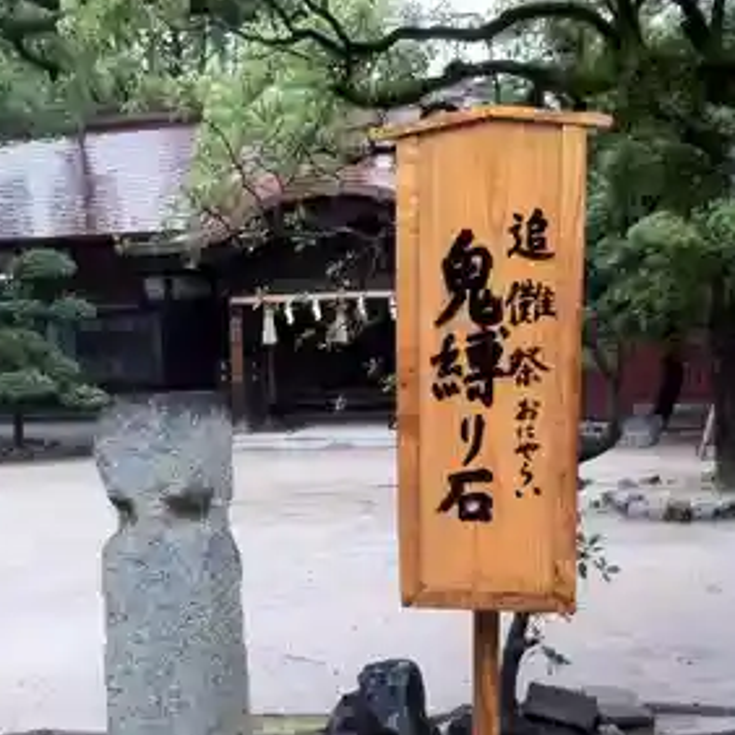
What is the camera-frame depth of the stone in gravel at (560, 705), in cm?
563.7
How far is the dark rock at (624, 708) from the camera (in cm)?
602.7
